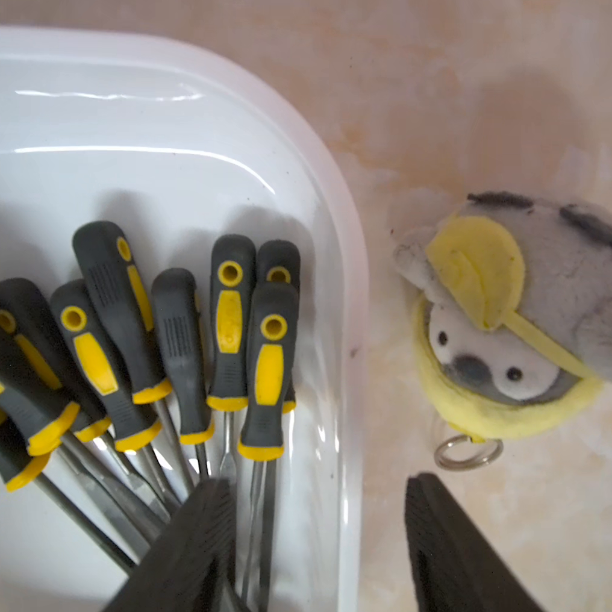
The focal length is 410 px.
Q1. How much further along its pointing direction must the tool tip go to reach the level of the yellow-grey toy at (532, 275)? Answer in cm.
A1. 3.7cm

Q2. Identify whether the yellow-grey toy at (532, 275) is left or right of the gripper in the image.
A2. right

